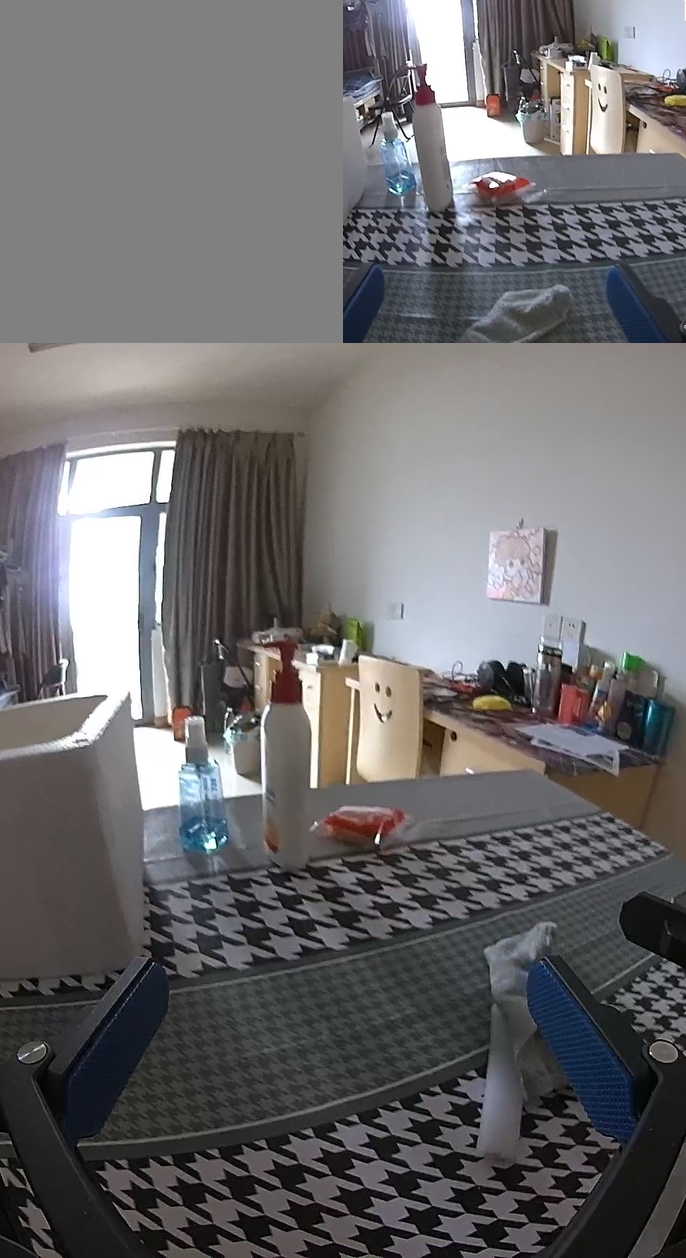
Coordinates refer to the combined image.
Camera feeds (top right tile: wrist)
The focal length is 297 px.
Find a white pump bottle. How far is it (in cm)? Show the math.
Pixel: (432, 155)
Edge pixels: (414, 140), (444, 136)
Apparent span = √((444 − 414)² + (140 − 136)²) = 30 px
Actual span ≈ 3.7 cm
Distance from the camera = focal length × actual span ÷ apparent span = 297 × 3.7 ÷ 30 = 36.6 cm
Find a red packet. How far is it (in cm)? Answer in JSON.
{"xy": [502, 189], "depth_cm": 38.5}
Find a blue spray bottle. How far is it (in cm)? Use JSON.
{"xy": [396, 165], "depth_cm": 41.8}
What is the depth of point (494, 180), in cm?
40.9
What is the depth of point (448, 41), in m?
3.35
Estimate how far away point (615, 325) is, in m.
0.21
